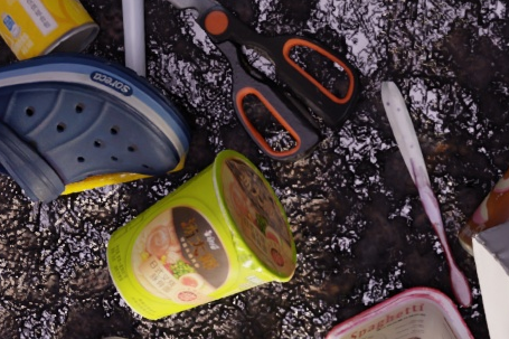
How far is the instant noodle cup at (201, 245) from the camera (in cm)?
81.3
